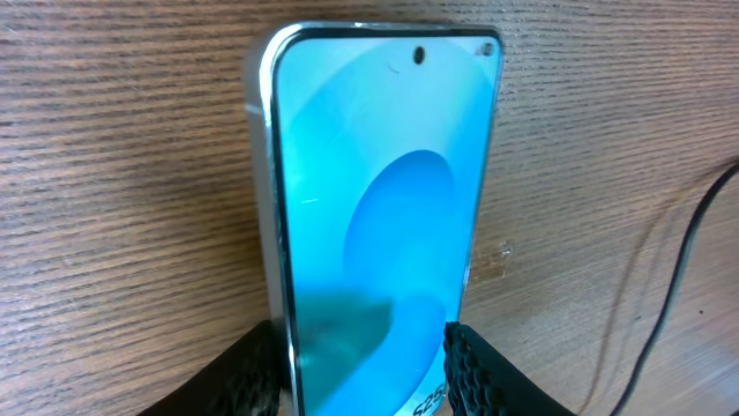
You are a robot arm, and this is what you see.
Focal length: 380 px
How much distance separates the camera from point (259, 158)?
The depth is 8.8 cm.
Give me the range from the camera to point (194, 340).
Depth: 10.4 cm.
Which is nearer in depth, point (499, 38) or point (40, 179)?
Point (40, 179) is the nearer one.
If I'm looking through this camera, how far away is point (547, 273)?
Looks like 16.5 cm.
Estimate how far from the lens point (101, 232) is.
Its depth is about 8.3 cm.
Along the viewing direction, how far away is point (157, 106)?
Estimated at 7.8 cm.
